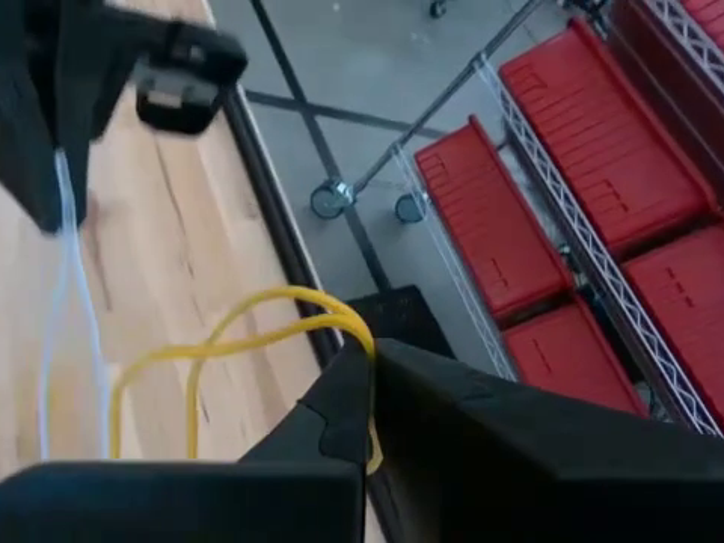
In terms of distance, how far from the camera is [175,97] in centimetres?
23.1

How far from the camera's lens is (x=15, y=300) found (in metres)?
0.338

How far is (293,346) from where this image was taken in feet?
1.547

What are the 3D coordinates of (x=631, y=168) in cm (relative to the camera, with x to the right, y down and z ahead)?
(56.4, -21.7, 107.5)

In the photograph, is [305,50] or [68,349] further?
[305,50]

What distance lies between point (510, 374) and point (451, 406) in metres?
1.263

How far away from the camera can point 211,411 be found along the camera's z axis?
0.390 m

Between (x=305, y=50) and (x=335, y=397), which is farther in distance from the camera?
(x=305, y=50)

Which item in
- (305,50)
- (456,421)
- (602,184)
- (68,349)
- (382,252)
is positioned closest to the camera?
(456,421)

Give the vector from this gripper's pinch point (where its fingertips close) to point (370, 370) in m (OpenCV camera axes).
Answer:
(0.000, -0.001, -0.021)

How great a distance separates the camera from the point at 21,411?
0.307m

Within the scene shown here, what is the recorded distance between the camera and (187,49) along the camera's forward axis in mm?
209

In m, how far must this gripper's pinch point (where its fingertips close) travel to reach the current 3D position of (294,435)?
0.046

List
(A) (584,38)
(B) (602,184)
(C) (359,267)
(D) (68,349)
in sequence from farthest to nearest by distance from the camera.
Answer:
(C) (359,267)
(A) (584,38)
(B) (602,184)
(D) (68,349)

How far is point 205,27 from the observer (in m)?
0.208

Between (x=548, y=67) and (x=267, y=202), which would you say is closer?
(x=267, y=202)

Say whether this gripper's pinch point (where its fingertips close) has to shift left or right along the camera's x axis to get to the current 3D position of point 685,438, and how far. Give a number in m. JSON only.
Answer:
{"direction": "right", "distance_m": 0.031}

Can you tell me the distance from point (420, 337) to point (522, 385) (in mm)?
758

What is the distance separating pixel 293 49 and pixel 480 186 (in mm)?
1269

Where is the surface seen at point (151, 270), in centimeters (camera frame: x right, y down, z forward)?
(-18.7, -0.1, 41.9)

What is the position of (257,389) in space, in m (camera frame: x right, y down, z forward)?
(-0.093, 0.105, 0.424)

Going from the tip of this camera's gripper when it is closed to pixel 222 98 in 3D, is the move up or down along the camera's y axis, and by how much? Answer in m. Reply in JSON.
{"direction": "up", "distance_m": 0.104}

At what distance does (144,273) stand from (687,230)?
1.091 m

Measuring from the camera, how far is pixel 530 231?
128.4cm

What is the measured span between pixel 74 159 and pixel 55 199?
1.5 centimetres

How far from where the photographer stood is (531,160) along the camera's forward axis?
1.152 metres

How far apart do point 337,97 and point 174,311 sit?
193.3cm
